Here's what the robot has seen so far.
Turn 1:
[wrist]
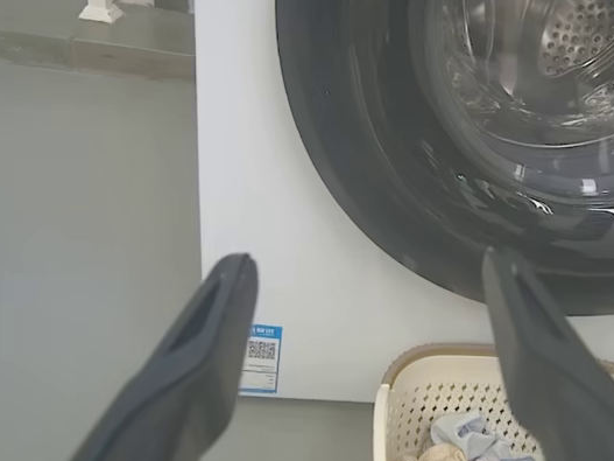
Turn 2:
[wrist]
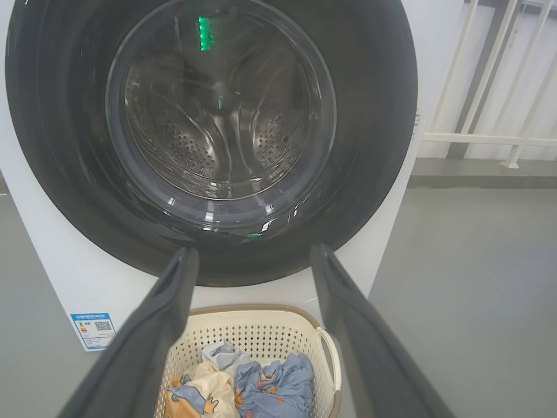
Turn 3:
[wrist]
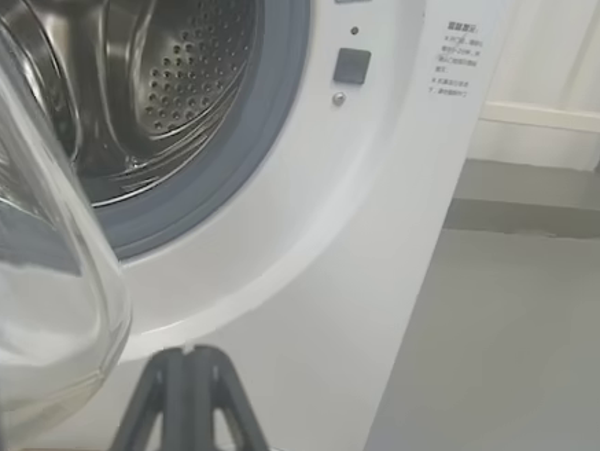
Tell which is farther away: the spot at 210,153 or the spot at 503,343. spot at 503,343
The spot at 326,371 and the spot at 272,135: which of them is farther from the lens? spot at 326,371
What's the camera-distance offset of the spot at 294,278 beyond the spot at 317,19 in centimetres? 6.8
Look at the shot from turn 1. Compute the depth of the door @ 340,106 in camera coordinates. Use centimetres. 37.7
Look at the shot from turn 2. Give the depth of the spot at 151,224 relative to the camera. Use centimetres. 40.1
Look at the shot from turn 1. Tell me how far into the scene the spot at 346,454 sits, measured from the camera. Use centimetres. 60.3
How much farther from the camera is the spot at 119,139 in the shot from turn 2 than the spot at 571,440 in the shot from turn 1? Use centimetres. 28.5
